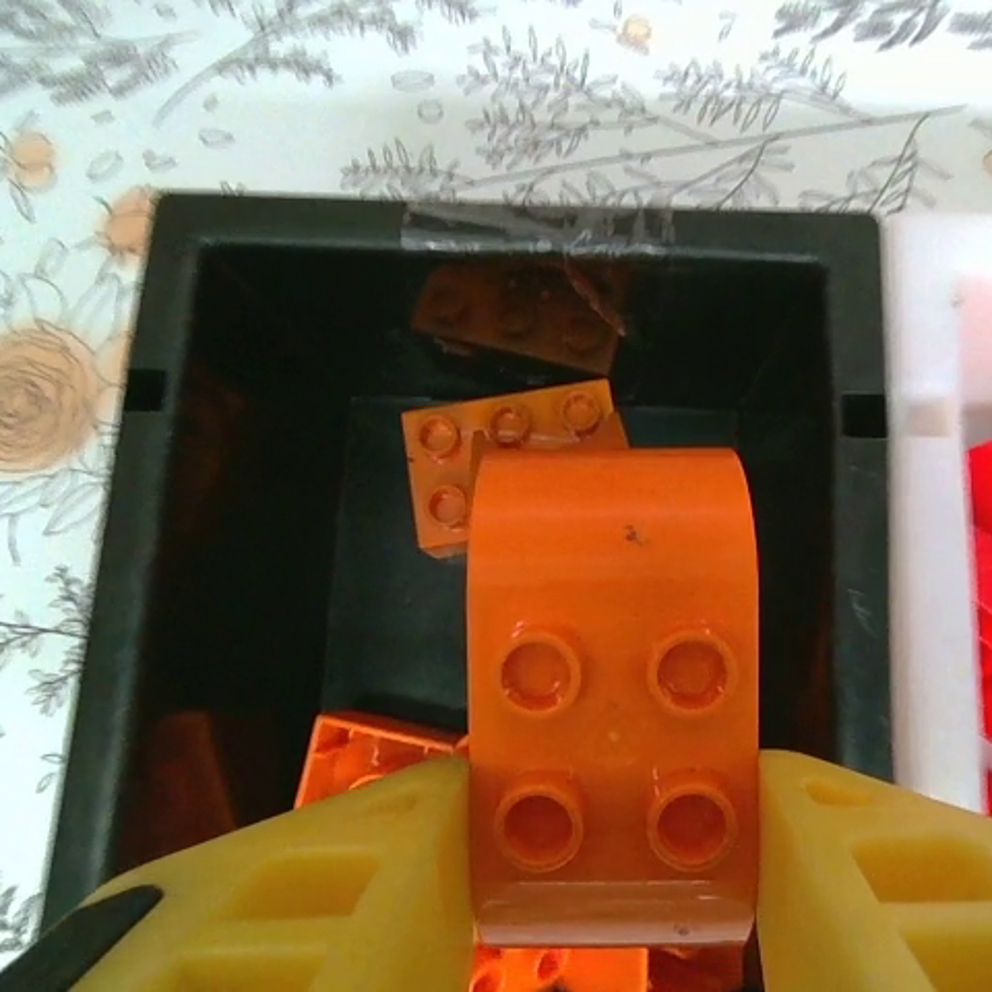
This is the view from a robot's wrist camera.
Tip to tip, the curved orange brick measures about five centimetres.
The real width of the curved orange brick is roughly three centimetres.
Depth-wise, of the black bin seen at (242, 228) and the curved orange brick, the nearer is the curved orange brick.
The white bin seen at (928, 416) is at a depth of twelve centimetres.
